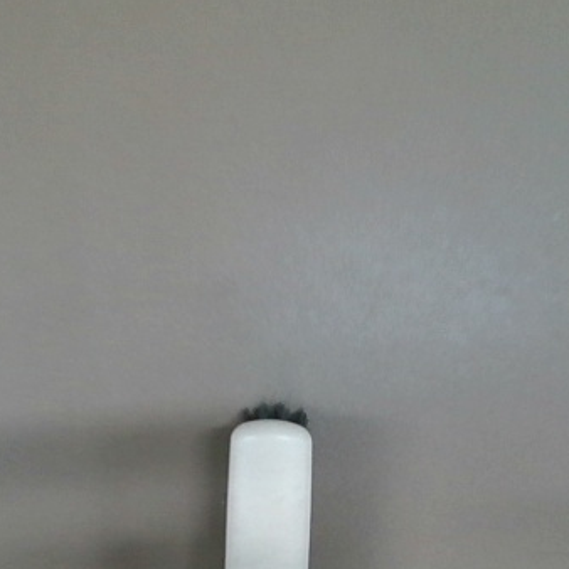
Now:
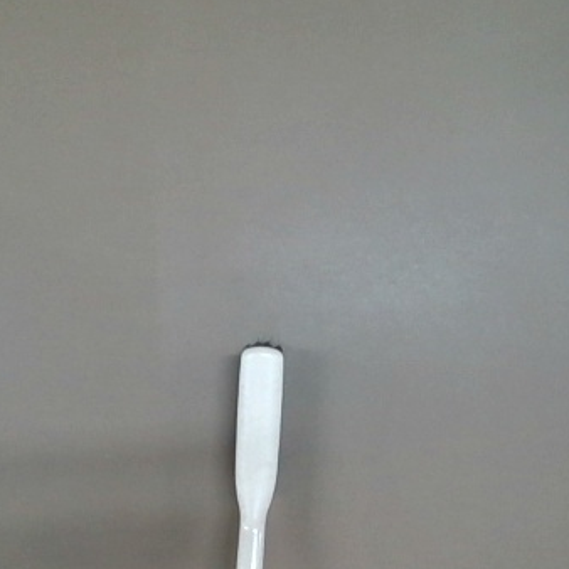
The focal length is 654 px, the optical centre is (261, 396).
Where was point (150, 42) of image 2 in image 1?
out of view
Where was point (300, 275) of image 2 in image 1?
[330, 281]
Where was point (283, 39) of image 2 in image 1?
out of view
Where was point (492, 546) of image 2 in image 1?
out of view
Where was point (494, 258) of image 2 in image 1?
out of view
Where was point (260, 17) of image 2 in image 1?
out of view
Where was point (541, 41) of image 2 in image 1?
out of view
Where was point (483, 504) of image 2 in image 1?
out of view
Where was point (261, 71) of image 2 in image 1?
out of view
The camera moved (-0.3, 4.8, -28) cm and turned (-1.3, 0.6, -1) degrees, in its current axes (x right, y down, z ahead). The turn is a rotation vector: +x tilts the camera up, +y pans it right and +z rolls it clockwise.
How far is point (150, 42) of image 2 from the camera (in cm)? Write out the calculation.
Same point in image 1: out of view, so can't triangulate
Depth ≈ 60.8 cm
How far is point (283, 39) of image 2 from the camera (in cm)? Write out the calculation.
Same point in image 1: out of view, so can't triangulate
Depth ≈ 60.5 cm
